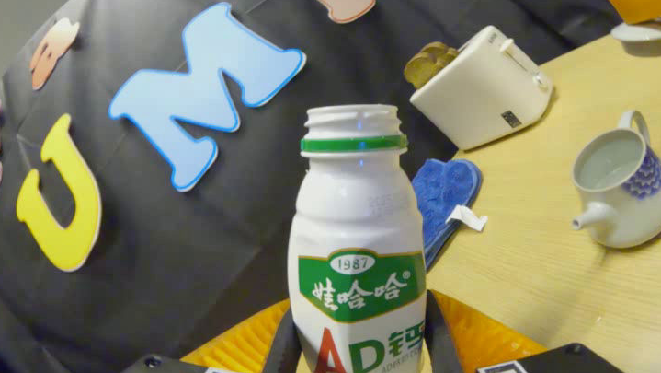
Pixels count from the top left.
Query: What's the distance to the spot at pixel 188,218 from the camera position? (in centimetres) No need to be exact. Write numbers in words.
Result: fifty-five centimetres
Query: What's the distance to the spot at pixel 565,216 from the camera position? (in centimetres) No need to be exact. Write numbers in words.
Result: twenty-two centimetres
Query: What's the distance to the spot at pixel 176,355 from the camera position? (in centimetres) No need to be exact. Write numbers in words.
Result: fifty-three centimetres
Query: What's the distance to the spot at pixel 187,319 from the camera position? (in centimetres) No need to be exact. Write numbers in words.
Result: fifty-four centimetres
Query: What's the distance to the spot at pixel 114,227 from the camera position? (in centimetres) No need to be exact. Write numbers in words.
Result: fifty-three centimetres
